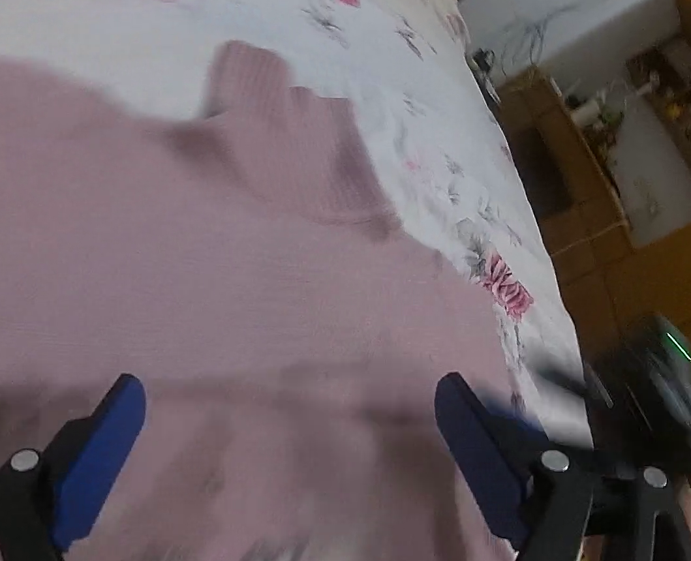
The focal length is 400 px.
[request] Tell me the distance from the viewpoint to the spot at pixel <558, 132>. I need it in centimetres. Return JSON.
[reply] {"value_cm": 175.8}
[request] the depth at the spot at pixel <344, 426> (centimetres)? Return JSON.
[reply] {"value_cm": 22.0}
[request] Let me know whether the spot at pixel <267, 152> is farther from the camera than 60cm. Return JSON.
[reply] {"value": false}
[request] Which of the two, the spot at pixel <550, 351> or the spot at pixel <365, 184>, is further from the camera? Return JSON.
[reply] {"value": "spot at pixel <550, 351>"}
